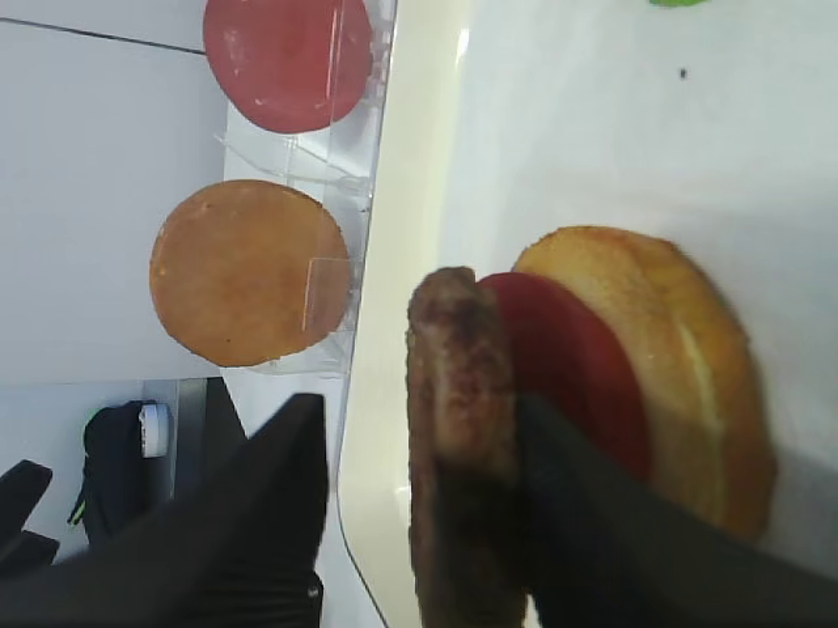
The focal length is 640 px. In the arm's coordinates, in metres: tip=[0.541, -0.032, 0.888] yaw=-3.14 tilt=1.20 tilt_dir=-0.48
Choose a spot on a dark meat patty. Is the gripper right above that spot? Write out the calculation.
Dark meat patty: pixel (457, 433)
Going straight down, the gripper lands at: (578, 416)
Offset right in the image ≈ 0.016 m, ignoring height (the point only appears left of the landing spot because of the viewpoint)
Offset up in the image ≈ 0.001 m
Image right, in the arm's axes = (cos(yaw), sin(yaw)) = (cos(-3.14), sin(-3.14)) = (-1.000, -0.002)
Image up, in the arm's axes = (-sin(yaw), cos(yaw)) = (0.002, -1.000)
Move = offset right × image right + offset up × image up = 0.016 × (-1.000, -0.002) + 0.001 × (0.002, -1.000) = (-0.016, -0.001) m
Target = tip + move = (0.541, -0.032) + (-0.016, -0.001) = (0.525, -0.033) m
Length of the move = √((-0.016)² + (-0.001)²) = 0.016 m
Lined up (within 0.02 m)? 0.016 < 0.02, so yes
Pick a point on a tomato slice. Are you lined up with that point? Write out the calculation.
Tomato slice: pixel (562, 365)
Going straight down, the gripper lands at: (578, 416)
Offset right in the image ≈ -0.003 m
Offset up in the image ≈ 0.011 m
Image right, in the arm's axes = (cos(yaw), sin(yaw)) = (cos(-3.14), sin(-3.14)) = (-1.000, -0.002)
Image up, in the arm's axes = (-sin(yaw), cos(yaw)) = (0.002, -1.000)
Move = offset right × image right + offset up × image up = -0.003 × (-1.000, -0.002) + 0.011 × (0.002, -1.000) = (0.003, -0.011) m
Target = tip + move = (0.541, -0.032) + (0.003, -0.011) = (0.544, -0.043) m
Length of the move = √(0.003² + (-0.011)²) = 0.011 m
Lined up (within 0.02 m)? 0.011 < 0.02, so yes
